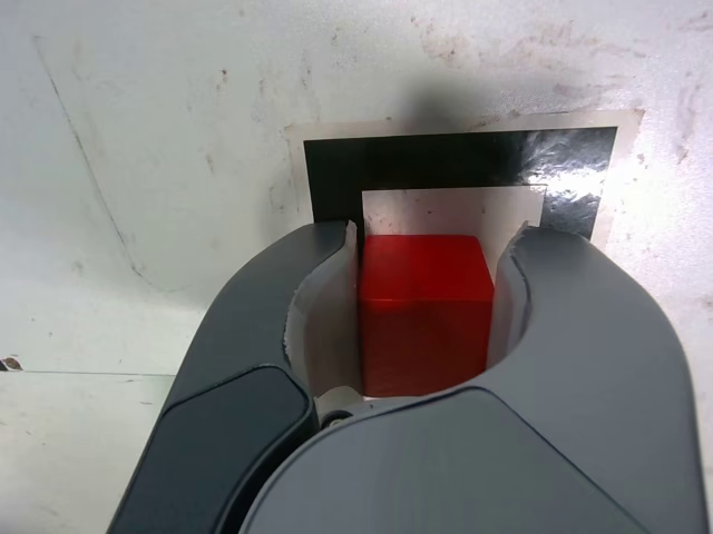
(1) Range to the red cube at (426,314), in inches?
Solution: 4.8 inches.
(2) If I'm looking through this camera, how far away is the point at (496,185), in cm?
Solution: 14.5 centimeters.
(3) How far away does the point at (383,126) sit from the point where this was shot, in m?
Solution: 0.138 meters.
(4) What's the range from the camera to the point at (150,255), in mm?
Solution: 173 millimeters.
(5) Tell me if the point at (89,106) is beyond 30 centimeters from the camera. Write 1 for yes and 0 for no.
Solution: 0
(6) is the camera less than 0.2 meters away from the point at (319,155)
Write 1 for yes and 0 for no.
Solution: 1
